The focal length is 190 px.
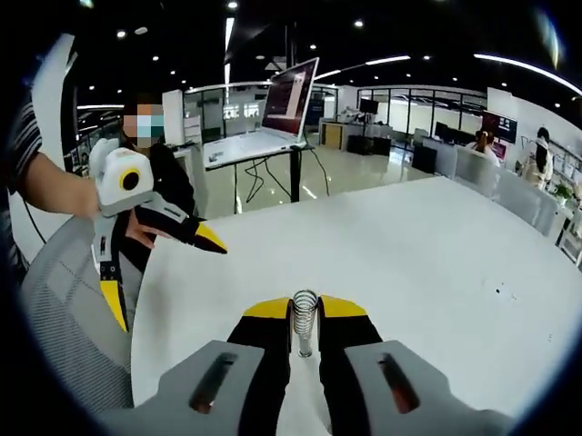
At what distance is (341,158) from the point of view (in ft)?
13.63

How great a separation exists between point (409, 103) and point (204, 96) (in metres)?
5.56

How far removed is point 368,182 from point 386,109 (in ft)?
11.00

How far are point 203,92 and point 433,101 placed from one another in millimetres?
6099

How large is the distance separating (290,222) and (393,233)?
0.750ft

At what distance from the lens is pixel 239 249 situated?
0.35 meters

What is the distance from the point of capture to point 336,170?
3458 mm

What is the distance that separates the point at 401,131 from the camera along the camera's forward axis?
4.39 m

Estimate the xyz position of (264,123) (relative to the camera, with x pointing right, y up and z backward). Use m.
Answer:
(-0.133, 0.355, -0.683)

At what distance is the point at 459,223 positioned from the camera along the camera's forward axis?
1.311 feet

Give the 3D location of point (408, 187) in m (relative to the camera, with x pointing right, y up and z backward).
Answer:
(0.408, 0.102, -0.626)

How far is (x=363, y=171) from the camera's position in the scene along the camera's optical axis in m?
3.43

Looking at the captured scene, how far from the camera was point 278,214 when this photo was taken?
463 millimetres

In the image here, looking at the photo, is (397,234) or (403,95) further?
(403,95)

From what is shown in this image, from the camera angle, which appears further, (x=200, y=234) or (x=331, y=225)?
(x=331, y=225)

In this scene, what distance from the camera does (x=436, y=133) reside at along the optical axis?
3.44 metres

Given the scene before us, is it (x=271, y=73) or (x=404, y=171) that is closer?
(x=404, y=171)

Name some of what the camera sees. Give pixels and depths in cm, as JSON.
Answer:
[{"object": "spring", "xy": [304, 322], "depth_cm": 12.0}]
